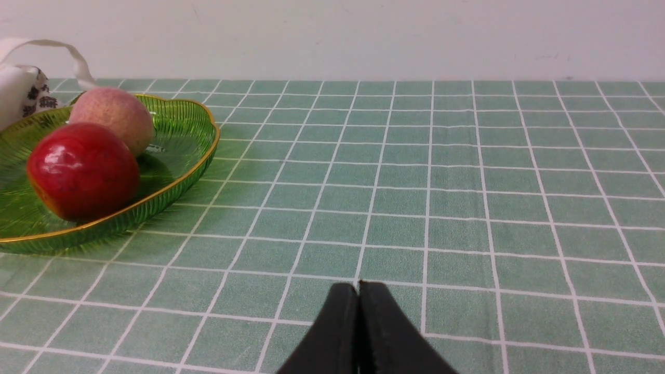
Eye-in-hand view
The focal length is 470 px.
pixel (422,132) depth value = 487 millimeters
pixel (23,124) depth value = 482 millimeters
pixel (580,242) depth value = 340 millimeters
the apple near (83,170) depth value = 354 millimeters
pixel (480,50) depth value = 568 millimeters
